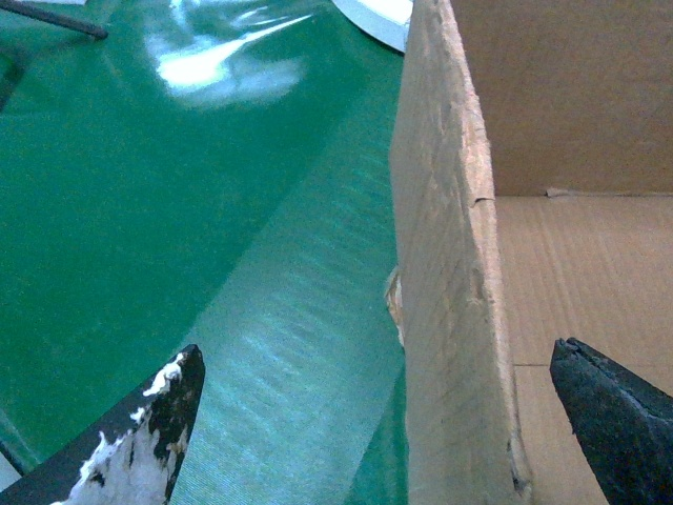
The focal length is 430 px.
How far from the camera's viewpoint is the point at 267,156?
0.404 metres

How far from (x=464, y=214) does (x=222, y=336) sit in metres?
0.231

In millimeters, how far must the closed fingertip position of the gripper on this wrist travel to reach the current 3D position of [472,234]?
44

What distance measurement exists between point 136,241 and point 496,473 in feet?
1.125

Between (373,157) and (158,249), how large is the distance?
0.207m

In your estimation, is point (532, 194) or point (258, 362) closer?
point (258, 362)

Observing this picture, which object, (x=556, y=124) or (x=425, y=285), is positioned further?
(x=556, y=124)

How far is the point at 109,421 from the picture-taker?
73 millimetres

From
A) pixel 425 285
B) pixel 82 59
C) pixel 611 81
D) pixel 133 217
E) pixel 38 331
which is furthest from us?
pixel 82 59

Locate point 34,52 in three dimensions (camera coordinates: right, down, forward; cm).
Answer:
(-36.8, -24.8, 49.8)

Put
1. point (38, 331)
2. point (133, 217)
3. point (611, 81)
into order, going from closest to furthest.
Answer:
point (611, 81) < point (38, 331) < point (133, 217)

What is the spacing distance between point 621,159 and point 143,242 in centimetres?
38.7

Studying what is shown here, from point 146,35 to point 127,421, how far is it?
1.880 ft

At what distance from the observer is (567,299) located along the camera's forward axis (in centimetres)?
30.6

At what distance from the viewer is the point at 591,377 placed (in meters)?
0.093

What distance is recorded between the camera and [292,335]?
0.309 m

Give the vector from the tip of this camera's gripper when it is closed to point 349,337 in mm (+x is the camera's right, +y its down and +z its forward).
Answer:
(-6, 32, 207)

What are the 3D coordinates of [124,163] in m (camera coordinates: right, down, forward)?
(-0.212, -0.094, 0.404)

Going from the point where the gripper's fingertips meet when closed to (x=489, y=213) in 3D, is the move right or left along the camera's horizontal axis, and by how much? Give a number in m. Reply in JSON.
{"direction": "right", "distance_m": 0.031}

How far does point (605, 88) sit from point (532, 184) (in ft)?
0.299

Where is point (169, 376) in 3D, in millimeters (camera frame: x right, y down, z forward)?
(-35, 23, 85)

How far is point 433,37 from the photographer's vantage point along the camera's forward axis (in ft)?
0.604

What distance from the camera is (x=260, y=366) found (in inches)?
11.68

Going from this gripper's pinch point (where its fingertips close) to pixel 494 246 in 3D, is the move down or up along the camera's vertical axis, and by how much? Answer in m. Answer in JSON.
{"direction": "up", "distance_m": 0.027}

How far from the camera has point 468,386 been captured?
11.6 centimetres

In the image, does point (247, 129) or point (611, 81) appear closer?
point (611, 81)

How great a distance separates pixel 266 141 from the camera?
414 mm
